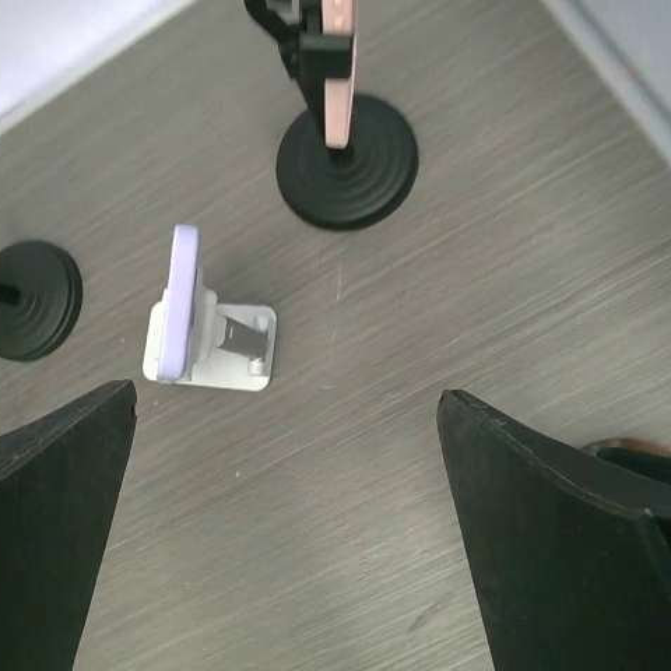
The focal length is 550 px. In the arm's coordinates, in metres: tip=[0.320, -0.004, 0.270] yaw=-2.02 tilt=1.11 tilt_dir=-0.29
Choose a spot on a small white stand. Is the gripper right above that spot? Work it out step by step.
Small white stand: pixel (239, 351)
Spot straight below the gripper: (402, 432)
Offset right in the picture ~ -0.100 m
Offset up in the picture ~ 0.053 m
Picture right, in the arm's axes = (cos(yaw), sin(yaw)) = (cos(-2.02), sin(-2.02)) = (-0.434, -0.901)
Picture up, in the arm's axes = (-sin(yaw), cos(yaw)) = (0.901, -0.434)
Move = offset right * picture right + offset up * picture up = -0.100 * (-0.434, -0.901) + 0.053 * (0.901, -0.434) = (0.091, 0.067) m
Target = tip + move = (0.320, -0.004) + (0.091, 0.067) = (0.411, 0.063) m
Distance to move = sqrt(0.091**2 + 0.067**2) = 0.113 m
Lined up (within 0.02 m)? 0.113 >= 0.02, so no
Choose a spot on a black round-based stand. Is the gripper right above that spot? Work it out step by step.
Black round-based stand: pixel (347, 160)
Spot straight below the gripper: (402, 432)
Offset right in the picture ~ -0.031 m
Offset up in the picture ~ 0.202 m
Picture right, in the arm's axes = (cos(yaw), sin(yaw)) = (cos(-2.02), sin(-2.02)) = (-0.434, -0.901)
Picture up, in the arm's axes = (-sin(yaw), cos(yaw)) = (0.901, -0.434)
Move = offset right * picture right + offset up * picture up = -0.031 * (-0.434, -0.901) + 0.202 * (0.901, -0.434) = (0.195, -0.060) m
Target = tip + move = (0.320, -0.004) + (0.195, -0.060) = (0.515, -0.064) m
Distance to move = sqrt(0.195**2 + (-0.060)**2) = 0.204 m
Lined up (within 0.02 m)? 0.204 >= 0.02, so no
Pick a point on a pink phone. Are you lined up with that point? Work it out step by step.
Pink phone: pixel (337, 112)
Spot straight below the gripper: (402, 432)
Offset right in the picture ~ -0.009 m
Offset up in the picture ~ 0.159 m
Picture right, in the arm's axes = (cos(yaw), sin(yaw)) = (cos(-2.02), sin(-2.02)) = (-0.434, -0.901)
Picture up, in the arm's axes = (-sin(yaw), cos(yaw)) = (0.901, -0.434)
Move = offset right * picture right + offset up * picture up = -0.009 * (-0.434, -0.901) + 0.159 * (0.901, -0.434) = (0.147, -0.061) m
Target = tip + move = (0.320, -0.004) + (0.147, -0.061) = (0.467, -0.065) m
Distance to move = sqrt(0.147**2 + (-0.061)**2) = 0.159 m
Lined up (within 0.02 m)? 0.159 >= 0.02, so no
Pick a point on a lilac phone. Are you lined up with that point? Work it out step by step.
Lilac phone: pixel (178, 299)
Spot straight below the gripper: (402, 432)
Offset right in the picture ~ -0.077 m
Offset up in the picture ~ 0.055 m
Picture right, in the arm's axes = (cos(yaw), sin(yaw)) = (cos(-2.02), sin(-2.02)) = (-0.434, -0.901)
Picture up, in the arm's axes = (-sin(yaw), cos(yaw)) = (0.901, -0.434)
Move = offset right * picture right + offset up * picture up = -0.077 * (-0.434, -0.901) + 0.055 * (0.901, -0.434) = (0.083, 0.046) m
Target = tip + move = (0.320, -0.004) + (0.083, 0.046) = (0.403, 0.042) m
Distance to move = sqrt(0.083**2 + 0.046**2) = 0.095 m
Lined up (within 0.02 m)? 0.095 >= 0.02, so no
